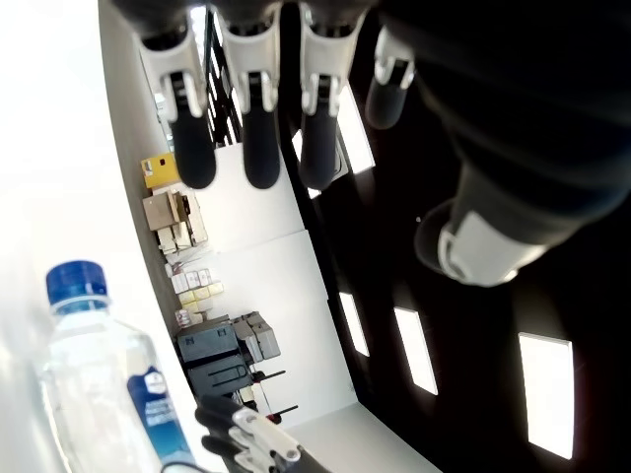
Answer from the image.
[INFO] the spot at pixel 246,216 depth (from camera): 5.497 m
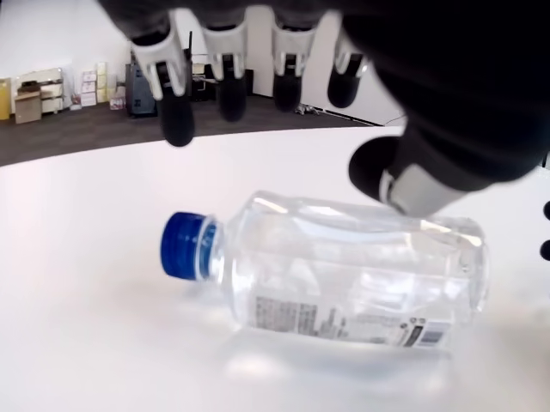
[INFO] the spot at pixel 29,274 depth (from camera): 0.171 m
